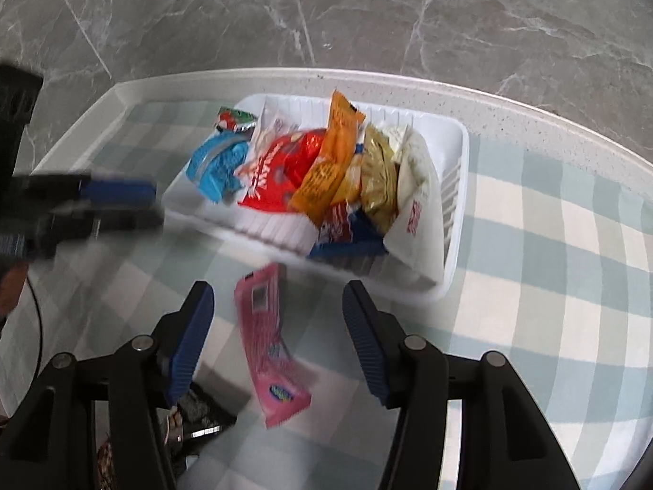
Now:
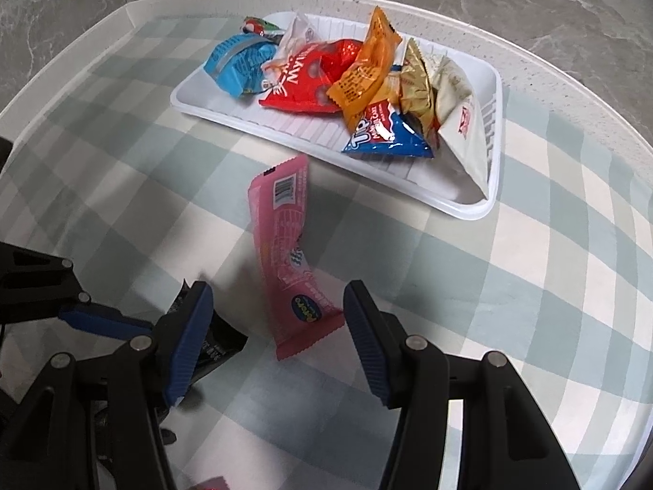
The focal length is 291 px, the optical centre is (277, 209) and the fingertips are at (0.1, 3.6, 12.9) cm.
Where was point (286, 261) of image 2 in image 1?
[264, 357]
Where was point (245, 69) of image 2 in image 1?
[221, 174]
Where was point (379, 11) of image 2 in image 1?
[337, 96]
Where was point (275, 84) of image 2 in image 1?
[249, 187]
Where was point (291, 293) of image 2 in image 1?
[268, 384]
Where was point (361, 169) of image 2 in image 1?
[325, 273]
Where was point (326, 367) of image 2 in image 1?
[305, 433]
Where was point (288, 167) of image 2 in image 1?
[263, 274]
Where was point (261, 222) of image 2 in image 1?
[244, 323]
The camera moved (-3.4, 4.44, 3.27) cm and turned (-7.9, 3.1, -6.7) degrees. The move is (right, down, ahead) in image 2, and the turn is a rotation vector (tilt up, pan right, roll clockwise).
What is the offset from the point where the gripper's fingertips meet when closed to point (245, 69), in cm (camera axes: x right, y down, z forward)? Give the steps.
In image 1: (221, 174)
Lens distortion: too large to triangulate
Depth by eye ≈ 23.3 cm
Right of the camera ≈ -2.8 cm
Down from the camera ≈ -12.3 cm
From the fingertips = (right, down, depth) − fingertips = (-2.8, -12.3, 23.3) − (0.1, 3.6, 12.9) = (-2.9, -15.9, 10.4) cm
Between the fingers? no
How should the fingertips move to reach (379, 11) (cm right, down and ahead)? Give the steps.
In image 1: (337, 96)
Lens distortion: too large to triangulate
Depth by eye ≈ 19.9 cm
Right of the camera ≈ 8.9 cm
Down from the camera ≈ -17.3 cm
From the fingertips = (right, down, depth) − fingertips = (8.9, -17.3, 19.9) − (0.1, 3.6, 12.9) = (8.8, -20.9, 7.0) cm
Between the fingers? no
